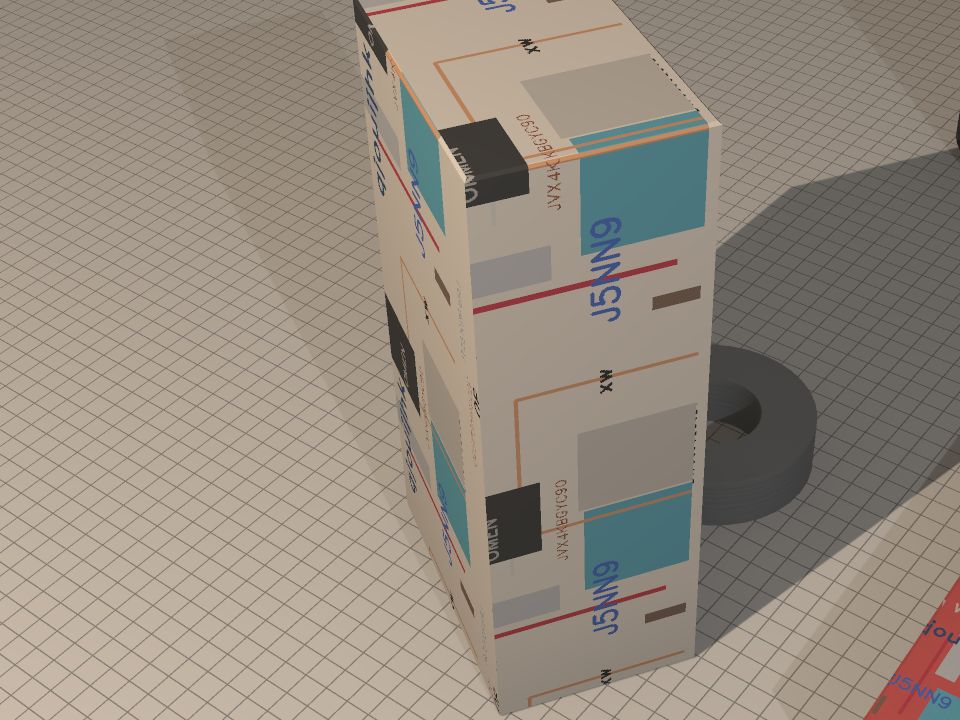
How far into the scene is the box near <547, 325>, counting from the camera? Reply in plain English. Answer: As far as I can tell, the box near <547, 325> is 380 millimetres from the camera.
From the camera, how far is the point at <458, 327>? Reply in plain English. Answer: The range from the camera to the point at <458, 327> is 389 millimetres.
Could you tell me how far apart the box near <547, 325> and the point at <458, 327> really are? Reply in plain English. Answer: The direct distance between the box near <547, 325> and the point at <458, 327> works out to 23 millimetres.
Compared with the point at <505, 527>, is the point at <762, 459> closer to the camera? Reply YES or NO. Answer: NO.
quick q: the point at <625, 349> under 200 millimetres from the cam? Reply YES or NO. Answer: NO.
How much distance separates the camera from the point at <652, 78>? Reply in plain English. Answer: From the viewpoint of this photo, the point at <652, 78> is 376 millimetres away.
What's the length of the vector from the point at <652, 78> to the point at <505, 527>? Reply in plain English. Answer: The direct distance between the point at <652, 78> and the point at <505, 527> works out to 120 millimetres.
